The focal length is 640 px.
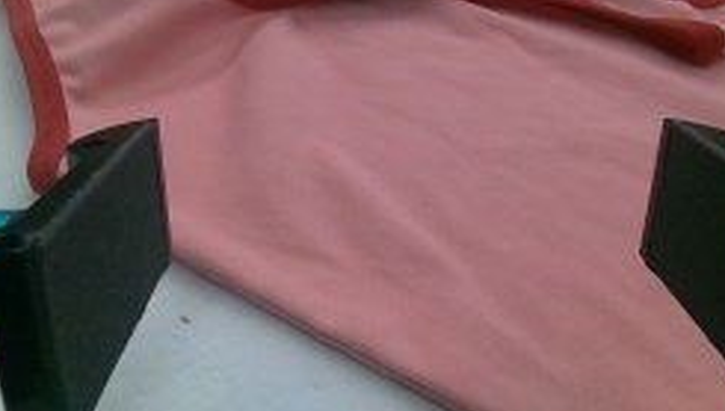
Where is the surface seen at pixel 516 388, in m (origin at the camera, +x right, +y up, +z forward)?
(0.034, -0.040, 0.146)

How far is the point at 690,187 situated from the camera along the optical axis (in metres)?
0.096

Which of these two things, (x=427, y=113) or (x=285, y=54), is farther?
(x=285, y=54)

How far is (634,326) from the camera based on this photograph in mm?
161

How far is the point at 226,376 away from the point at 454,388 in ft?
0.164

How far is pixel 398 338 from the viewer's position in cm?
15.3

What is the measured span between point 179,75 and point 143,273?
5.75 inches

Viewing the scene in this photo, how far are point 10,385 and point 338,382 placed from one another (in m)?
0.084

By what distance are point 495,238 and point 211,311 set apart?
3.09 inches

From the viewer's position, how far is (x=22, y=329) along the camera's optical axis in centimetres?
6.7

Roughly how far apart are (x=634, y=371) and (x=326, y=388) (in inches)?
2.78

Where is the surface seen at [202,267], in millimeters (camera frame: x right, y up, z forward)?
(-41, -16, 164)

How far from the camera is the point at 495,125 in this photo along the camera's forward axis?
8.60 inches

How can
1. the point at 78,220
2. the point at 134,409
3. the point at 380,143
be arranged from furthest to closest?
the point at 380,143
the point at 134,409
the point at 78,220

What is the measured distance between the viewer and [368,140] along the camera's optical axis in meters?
0.207

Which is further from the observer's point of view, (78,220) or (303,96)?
(303,96)

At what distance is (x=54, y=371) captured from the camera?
0.070 meters

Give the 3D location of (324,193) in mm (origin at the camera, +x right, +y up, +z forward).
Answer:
(-11, 4, 188)

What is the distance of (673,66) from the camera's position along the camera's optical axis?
0.256 meters

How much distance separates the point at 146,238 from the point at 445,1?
0.713 ft

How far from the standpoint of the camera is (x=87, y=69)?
21.2 cm

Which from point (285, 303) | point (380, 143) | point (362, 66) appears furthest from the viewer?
point (362, 66)

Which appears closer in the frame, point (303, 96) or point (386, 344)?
point (386, 344)
